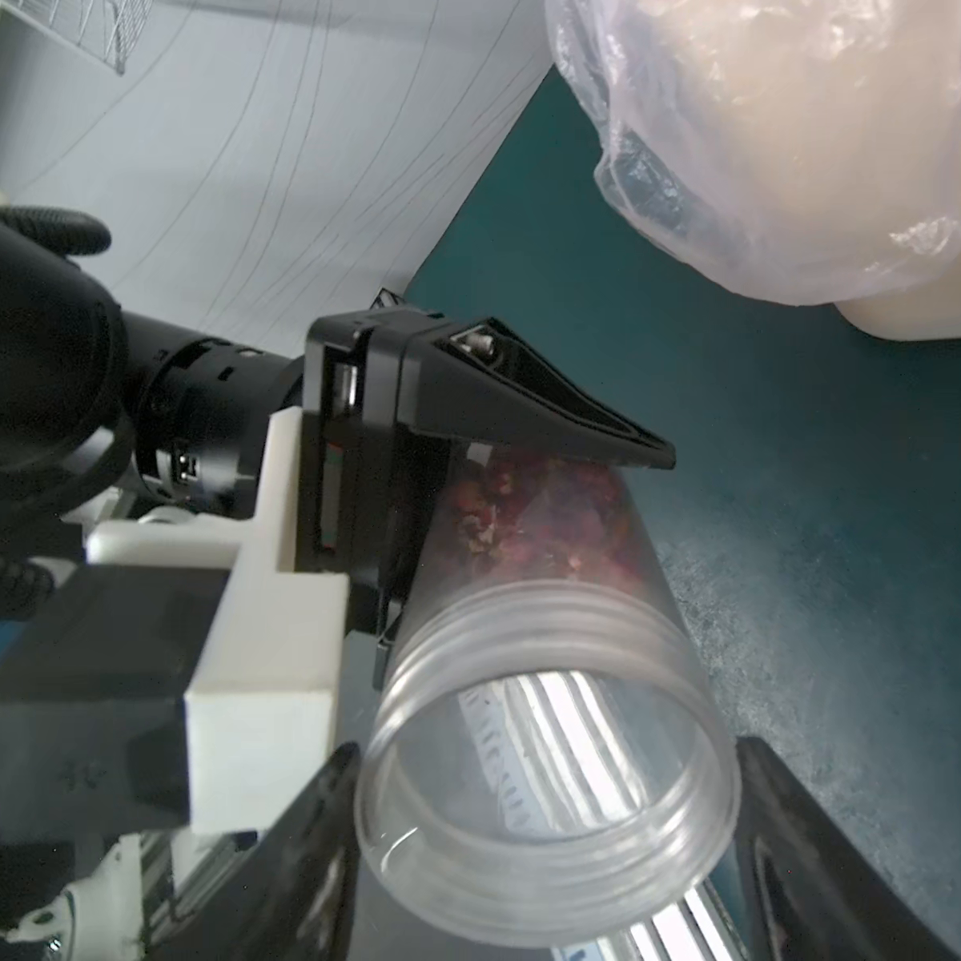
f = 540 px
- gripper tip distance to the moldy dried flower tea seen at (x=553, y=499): 5.9 centimetres
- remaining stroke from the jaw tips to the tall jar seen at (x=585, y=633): 0.5 centimetres
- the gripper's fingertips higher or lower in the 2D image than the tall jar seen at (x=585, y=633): lower
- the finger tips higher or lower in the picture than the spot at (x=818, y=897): higher
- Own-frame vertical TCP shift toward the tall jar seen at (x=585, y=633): up
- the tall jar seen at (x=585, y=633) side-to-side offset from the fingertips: right: 0.7 centimetres
